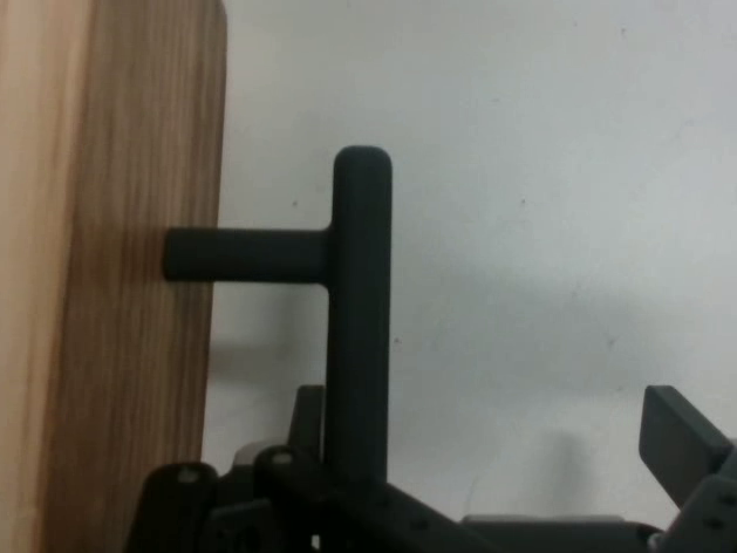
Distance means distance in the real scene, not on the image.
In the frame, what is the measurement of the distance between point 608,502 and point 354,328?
13.2 cm

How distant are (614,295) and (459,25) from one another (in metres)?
0.111

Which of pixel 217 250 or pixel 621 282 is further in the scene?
pixel 621 282

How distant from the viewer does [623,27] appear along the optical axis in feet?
0.841

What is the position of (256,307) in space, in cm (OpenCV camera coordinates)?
(-3.8, 1.0, 23.8)

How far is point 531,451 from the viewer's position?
0.753 ft

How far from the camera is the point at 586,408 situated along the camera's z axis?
9.13 inches

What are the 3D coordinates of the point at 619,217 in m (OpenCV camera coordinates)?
(0.085, -0.020, 0.243)

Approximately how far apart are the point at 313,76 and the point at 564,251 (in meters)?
0.107

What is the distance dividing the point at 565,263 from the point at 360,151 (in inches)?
4.57

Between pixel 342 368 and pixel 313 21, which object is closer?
pixel 342 368

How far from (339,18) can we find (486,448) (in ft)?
0.524

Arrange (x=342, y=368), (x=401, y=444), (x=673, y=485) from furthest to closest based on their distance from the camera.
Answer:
(x=401, y=444) → (x=673, y=485) → (x=342, y=368)

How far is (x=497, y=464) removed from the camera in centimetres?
22.9

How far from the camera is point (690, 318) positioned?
0.237 meters

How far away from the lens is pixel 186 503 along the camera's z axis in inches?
4.42

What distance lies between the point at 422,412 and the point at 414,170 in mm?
83

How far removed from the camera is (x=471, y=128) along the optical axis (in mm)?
250

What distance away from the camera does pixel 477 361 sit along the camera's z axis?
0.771 feet

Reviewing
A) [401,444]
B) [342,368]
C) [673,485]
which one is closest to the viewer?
[342,368]

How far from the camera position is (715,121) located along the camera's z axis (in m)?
0.249

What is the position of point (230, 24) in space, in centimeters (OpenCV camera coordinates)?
(-5.0, -9.2, 25.8)
